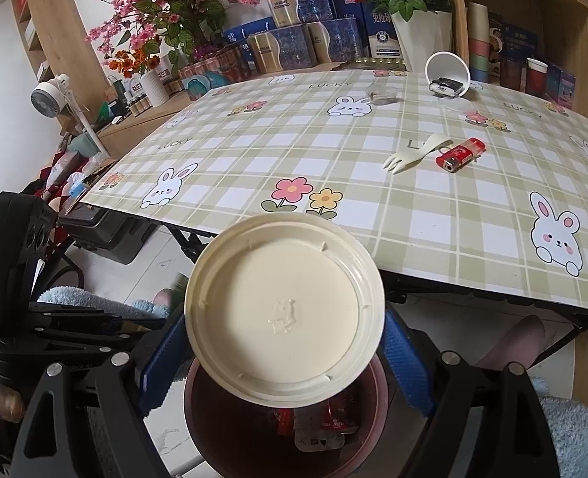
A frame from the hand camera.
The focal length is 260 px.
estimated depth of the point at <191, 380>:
29.4 centimeters.
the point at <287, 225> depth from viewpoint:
12.8 centimeters.
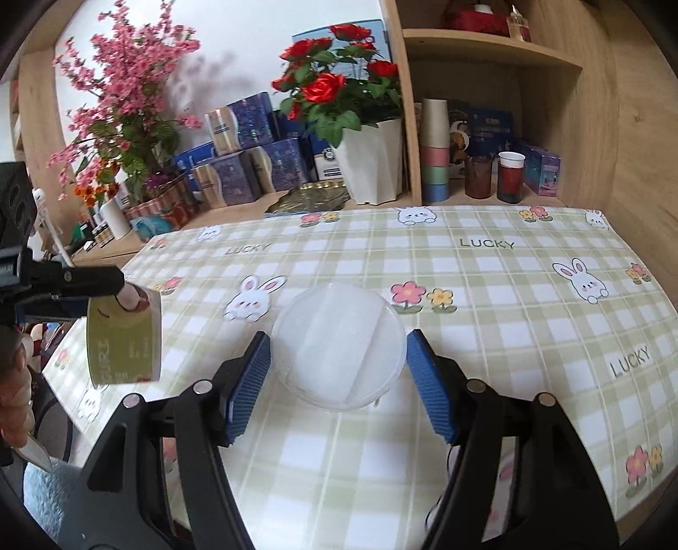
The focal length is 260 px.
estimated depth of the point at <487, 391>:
6.8 centimeters.
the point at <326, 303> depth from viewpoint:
13.0 centimeters.
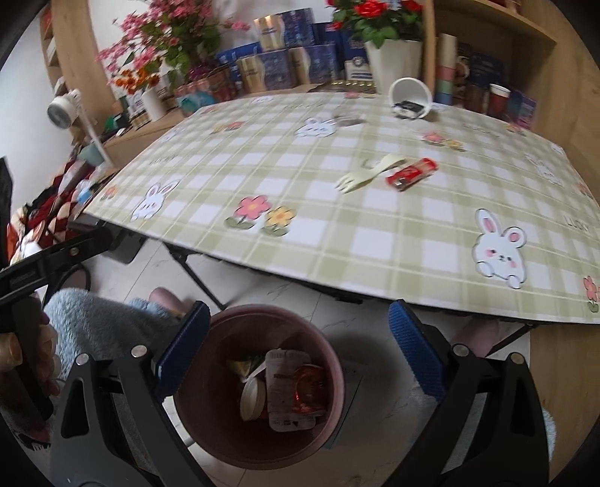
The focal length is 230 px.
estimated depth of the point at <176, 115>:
88.8 centimeters.
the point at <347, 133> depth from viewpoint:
34.9 centimeters.
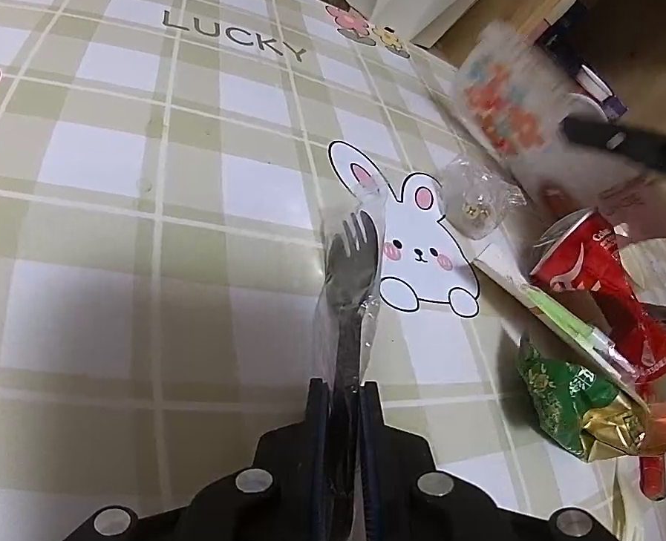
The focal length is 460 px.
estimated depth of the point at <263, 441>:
9.2 centimeters.
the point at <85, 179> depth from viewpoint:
13.2 centimeters.
